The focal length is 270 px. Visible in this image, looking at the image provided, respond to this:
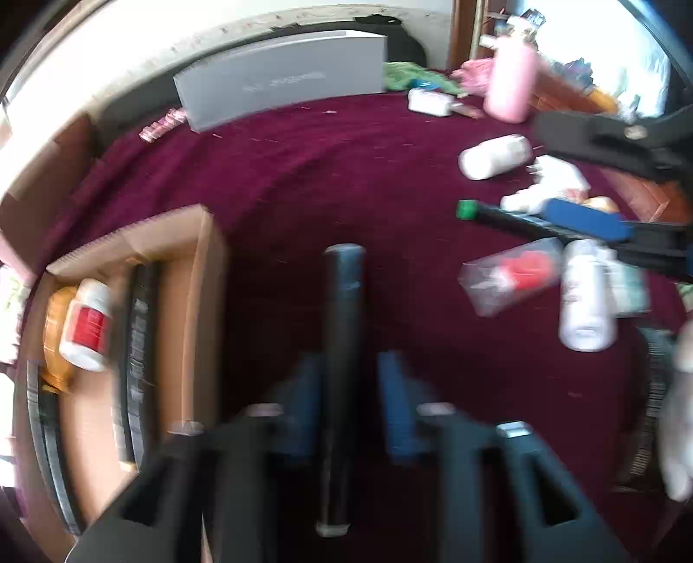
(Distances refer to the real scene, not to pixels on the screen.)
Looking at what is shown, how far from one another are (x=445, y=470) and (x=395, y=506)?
0.197 feet

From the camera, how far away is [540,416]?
0.330ft

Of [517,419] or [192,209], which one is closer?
[517,419]

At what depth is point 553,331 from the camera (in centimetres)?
12.5

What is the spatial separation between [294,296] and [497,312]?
0.374 ft

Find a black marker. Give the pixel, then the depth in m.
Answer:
(340, 346), 0.113 m

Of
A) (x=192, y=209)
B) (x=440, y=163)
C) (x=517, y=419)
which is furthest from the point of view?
(x=440, y=163)

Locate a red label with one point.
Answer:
(87, 324)

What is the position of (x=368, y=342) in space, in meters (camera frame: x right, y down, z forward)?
(0.010, 0.024, 0.128)

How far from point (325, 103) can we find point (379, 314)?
30.5cm

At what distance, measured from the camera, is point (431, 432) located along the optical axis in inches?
2.70

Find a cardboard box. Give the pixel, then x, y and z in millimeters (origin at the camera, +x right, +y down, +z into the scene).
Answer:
[204, 277], at (-71, -7, 118)

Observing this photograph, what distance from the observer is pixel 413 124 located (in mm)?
250

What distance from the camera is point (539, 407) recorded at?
103 mm

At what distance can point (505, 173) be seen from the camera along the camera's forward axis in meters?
0.202

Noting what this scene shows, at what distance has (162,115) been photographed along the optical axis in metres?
0.354

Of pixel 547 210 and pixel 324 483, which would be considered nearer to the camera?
pixel 324 483

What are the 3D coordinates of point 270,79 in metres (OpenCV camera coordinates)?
(-0.099, -0.275, 0.250)

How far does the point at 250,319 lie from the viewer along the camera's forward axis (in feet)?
0.444

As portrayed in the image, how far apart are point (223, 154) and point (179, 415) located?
246 millimetres
